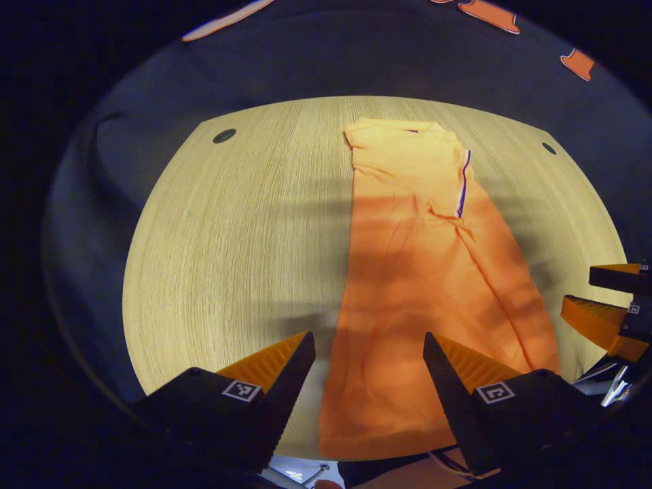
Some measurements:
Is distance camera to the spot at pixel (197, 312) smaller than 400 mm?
yes
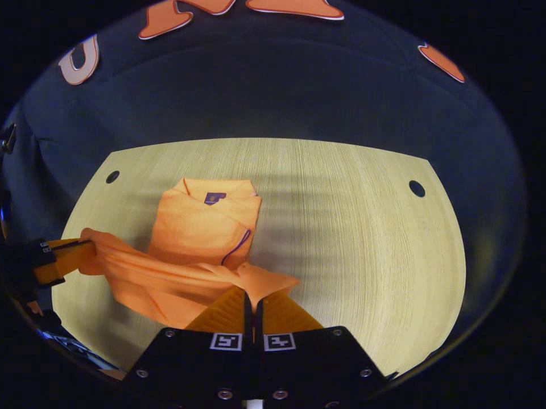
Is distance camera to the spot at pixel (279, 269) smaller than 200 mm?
no
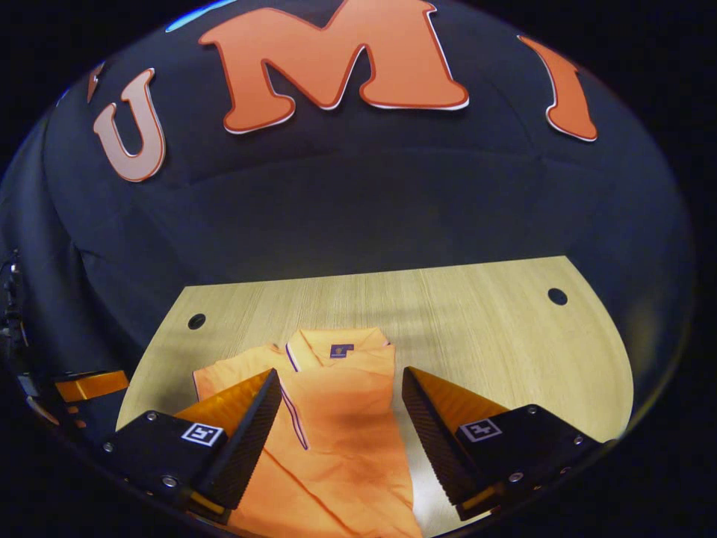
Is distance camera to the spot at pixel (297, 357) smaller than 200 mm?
no
